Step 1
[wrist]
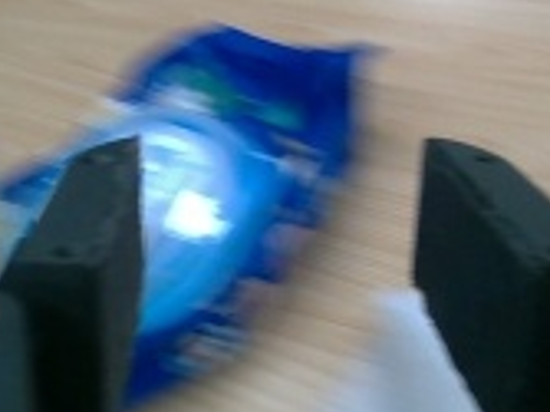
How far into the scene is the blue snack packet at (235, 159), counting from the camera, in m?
Approximately 0.281 m
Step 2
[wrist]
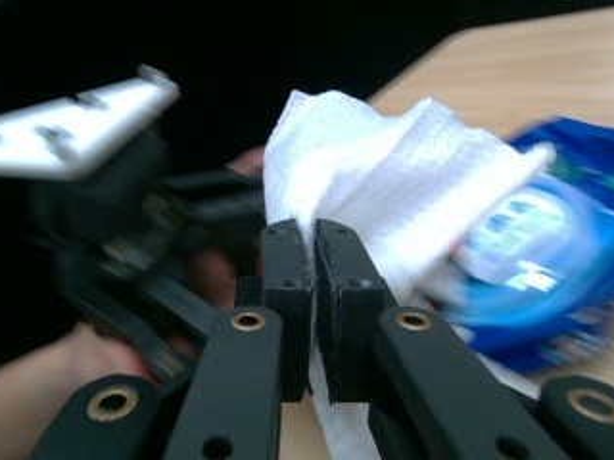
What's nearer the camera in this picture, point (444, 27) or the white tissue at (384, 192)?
The white tissue at (384, 192)
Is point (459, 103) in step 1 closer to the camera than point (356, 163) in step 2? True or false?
False
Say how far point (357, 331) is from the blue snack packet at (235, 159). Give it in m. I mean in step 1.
Approximately 0.081 m
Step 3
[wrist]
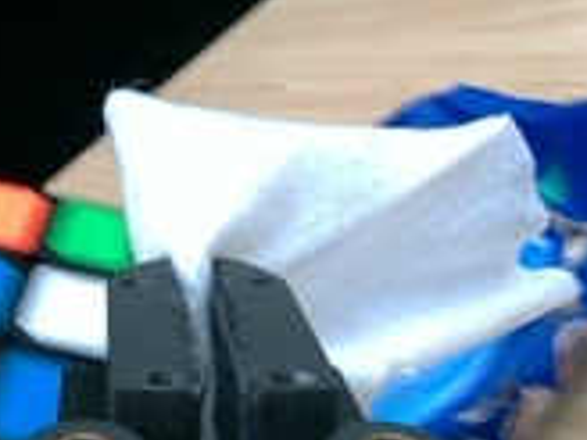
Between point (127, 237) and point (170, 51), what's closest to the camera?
Point (127, 237)
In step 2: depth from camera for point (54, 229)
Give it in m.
Approximately 0.143 m
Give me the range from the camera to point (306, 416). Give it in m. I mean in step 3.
Approximately 0.077 m
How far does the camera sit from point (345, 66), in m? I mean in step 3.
Approximately 0.474 m
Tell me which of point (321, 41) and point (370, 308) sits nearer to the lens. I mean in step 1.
Point (370, 308)
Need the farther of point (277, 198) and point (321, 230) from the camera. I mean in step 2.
Point (277, 198)
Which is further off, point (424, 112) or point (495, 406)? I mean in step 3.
Point (424, 112)
